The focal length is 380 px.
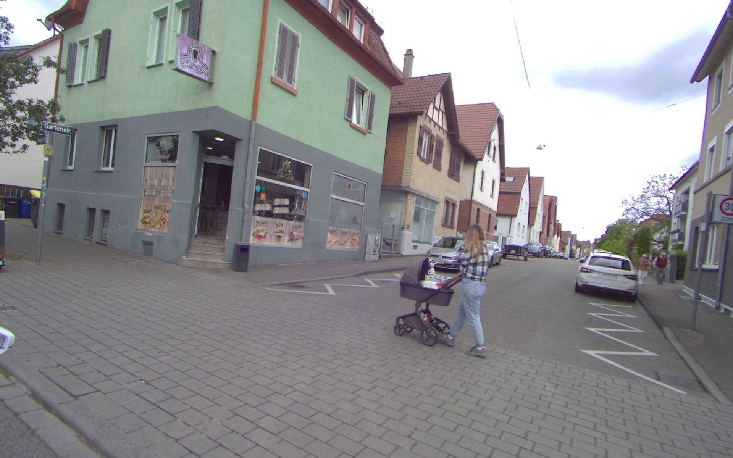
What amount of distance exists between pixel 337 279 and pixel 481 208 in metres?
23.2

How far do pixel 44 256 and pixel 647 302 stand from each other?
17453 mm

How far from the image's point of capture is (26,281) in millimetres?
6509

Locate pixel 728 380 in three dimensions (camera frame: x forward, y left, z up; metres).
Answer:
(5.31, -5.08, -1.92)

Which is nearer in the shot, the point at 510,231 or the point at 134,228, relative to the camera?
the point at 134,228

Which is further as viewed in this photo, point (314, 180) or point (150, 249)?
point (314, 180)

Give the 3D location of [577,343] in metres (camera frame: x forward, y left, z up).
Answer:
(6.62, -3.68, -1.76)

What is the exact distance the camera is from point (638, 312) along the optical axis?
35.7 feet

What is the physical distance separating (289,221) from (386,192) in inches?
346

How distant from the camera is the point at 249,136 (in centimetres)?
1033

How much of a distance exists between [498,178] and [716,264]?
22711 millimetres

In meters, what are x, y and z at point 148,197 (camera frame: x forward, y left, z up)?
(10.97, 6.41, 1.17)

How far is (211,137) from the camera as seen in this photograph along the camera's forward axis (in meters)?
10.3

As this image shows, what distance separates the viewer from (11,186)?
70.3ft

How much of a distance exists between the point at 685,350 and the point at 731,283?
693 cm

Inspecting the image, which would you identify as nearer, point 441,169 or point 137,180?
point 137,180

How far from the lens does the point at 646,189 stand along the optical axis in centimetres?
5336

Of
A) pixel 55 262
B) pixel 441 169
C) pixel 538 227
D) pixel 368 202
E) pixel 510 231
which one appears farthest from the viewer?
pixel 538 227

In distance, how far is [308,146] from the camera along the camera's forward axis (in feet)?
40.9

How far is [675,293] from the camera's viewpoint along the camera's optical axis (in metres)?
15.9

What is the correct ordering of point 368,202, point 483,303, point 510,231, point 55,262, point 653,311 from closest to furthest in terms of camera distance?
point 483,303 < point 55,262 < point 653,311 < point 368,202 < point 510,231

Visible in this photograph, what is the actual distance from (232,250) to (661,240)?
5839 cm

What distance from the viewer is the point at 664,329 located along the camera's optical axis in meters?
8.32
